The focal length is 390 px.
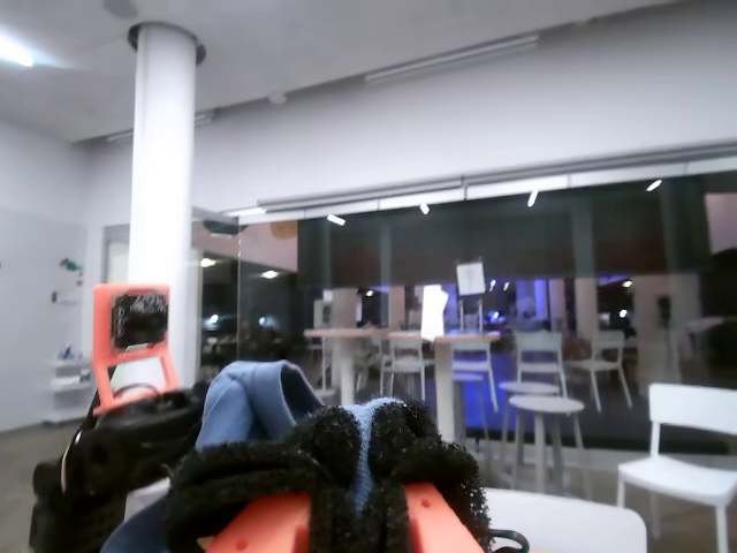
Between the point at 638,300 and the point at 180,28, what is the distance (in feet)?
11.74

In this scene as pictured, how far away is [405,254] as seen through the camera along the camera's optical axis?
334.1 cm

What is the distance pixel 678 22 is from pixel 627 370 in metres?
2.35

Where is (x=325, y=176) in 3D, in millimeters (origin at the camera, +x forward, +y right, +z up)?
(3192, -86, 808)

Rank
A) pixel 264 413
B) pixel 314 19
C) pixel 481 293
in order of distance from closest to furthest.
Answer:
pixel 264 413 < pixel 314 19 < pixel 481 293

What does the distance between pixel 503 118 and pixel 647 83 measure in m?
0.86

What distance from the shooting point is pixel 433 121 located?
2.89 meters

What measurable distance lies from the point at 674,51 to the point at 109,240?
4.91m

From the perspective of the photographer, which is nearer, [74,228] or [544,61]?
[544,61]

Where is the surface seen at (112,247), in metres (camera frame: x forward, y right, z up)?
(4.106, -2.338, 0.299)

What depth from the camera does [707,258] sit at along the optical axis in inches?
109.02

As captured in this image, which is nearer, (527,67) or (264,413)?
(264,413)

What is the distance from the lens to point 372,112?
9.961ft

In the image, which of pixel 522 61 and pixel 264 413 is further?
pixel 522 61

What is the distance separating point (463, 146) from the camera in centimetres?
283.4

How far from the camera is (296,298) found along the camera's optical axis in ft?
11.86

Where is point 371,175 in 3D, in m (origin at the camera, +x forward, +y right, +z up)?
(3.065, 0.279, 0.785)

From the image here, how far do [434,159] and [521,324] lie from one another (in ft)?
4.78

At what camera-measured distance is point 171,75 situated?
2.31 m

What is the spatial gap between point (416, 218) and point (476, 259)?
1.960ft

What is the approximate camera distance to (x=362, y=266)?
11.289 feet

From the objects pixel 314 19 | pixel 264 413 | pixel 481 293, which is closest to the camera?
pixel 264 413

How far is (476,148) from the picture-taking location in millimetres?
2809
